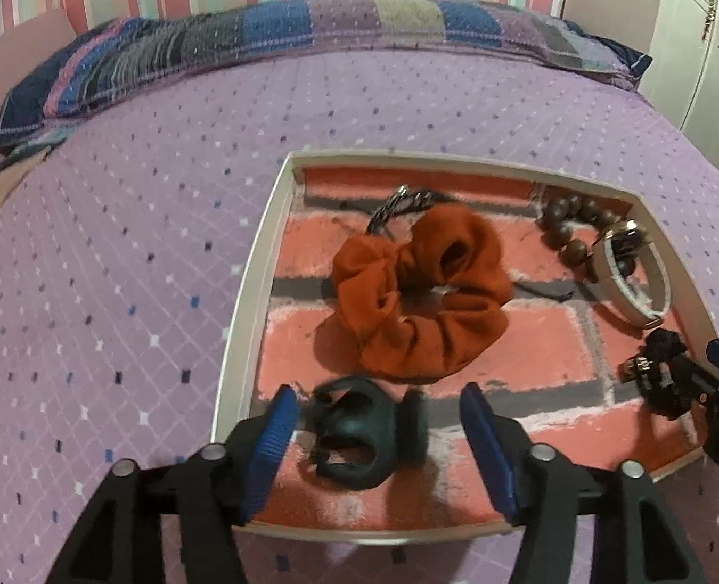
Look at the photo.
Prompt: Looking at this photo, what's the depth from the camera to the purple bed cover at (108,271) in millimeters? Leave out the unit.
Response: 219

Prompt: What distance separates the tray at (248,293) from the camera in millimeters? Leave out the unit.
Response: 163

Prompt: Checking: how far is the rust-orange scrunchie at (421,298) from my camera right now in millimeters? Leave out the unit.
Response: 189

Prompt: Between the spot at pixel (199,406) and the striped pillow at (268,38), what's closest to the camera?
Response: spot at pixel (199,406)

